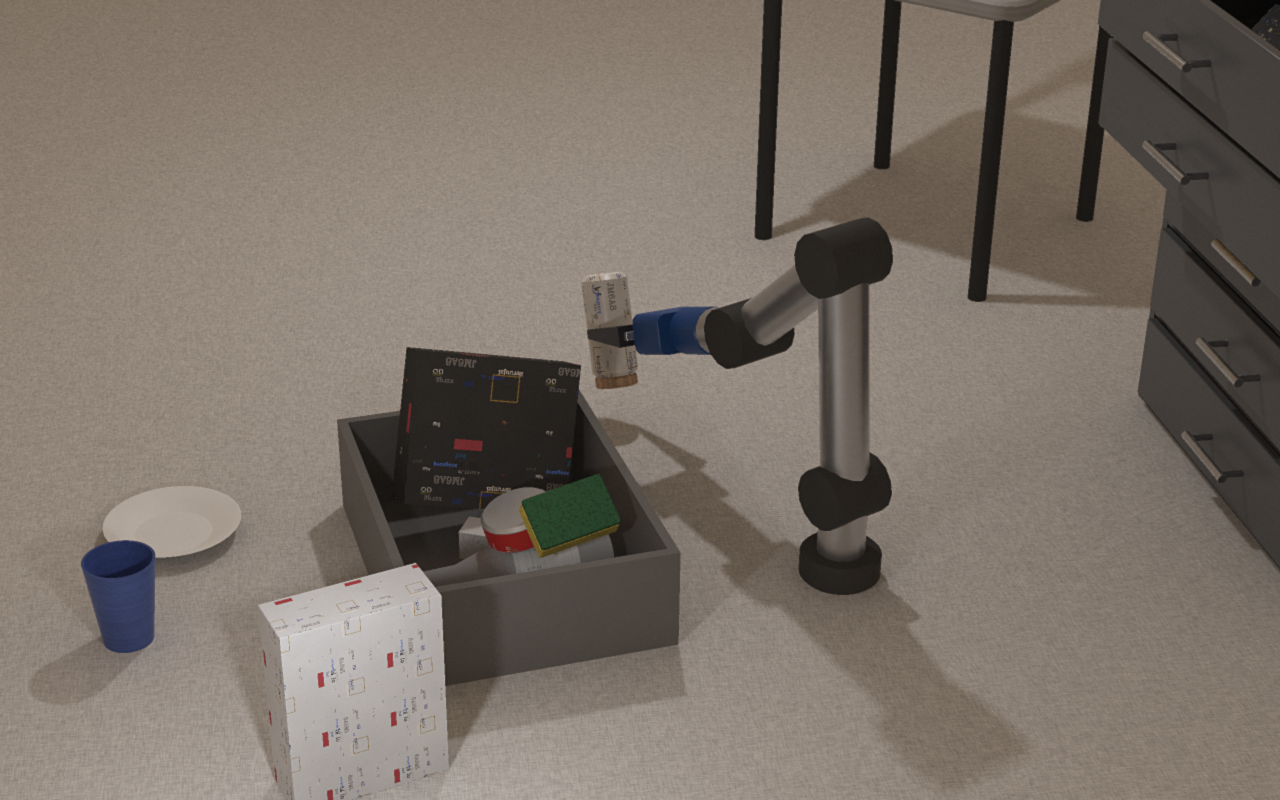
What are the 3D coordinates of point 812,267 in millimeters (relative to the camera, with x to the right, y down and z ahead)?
(185, -142, 2159)

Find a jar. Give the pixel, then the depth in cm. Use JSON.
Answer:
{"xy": [604, 314], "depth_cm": 258.0}

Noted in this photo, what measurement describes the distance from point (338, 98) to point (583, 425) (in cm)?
152.3

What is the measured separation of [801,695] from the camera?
2.13 m

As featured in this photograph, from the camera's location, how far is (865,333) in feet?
7.19

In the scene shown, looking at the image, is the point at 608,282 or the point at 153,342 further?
the point at 153,342

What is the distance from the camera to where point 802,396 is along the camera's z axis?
272.9cm

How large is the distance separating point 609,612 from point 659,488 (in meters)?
0.37

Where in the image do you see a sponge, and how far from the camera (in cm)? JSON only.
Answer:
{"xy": [569, 515], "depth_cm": 220.8}

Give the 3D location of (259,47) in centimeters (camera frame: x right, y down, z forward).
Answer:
(-76.0, -70.4, 401.3)

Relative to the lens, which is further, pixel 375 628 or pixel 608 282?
pixel 608 282

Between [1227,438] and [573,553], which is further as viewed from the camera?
[1227,438]

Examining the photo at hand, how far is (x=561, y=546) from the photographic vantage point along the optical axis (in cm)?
220.4

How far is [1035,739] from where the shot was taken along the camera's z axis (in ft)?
6.79

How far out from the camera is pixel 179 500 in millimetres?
2451

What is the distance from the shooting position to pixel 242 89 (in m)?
3.79

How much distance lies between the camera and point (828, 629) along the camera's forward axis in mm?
2242

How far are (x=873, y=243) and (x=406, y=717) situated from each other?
2.306 ft

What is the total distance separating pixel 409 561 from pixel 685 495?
1.193 feet
